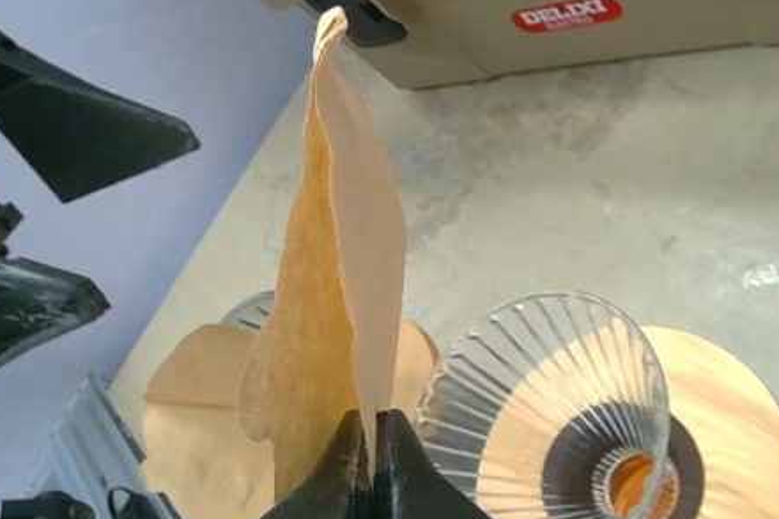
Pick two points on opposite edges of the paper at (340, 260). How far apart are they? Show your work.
Actual size ≈ 2.3 cm
Endpoints: (284, 248), (402, 274)
Size in pixels = √((402 − 284)² + (274 − 248)²) = 121 px
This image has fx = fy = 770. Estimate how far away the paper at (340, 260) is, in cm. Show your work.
Distance = focal length × actual size / size in pixels = 770 × 2.3 / 121 = 14.6 cm
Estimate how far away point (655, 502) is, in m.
0.27
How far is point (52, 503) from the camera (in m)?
0.55
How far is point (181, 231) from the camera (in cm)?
82.1
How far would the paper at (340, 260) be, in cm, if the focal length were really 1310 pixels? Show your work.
Distance = focal length × actual size / size in pixels = 1310 × 2.3 / 121 = 24.9 cm
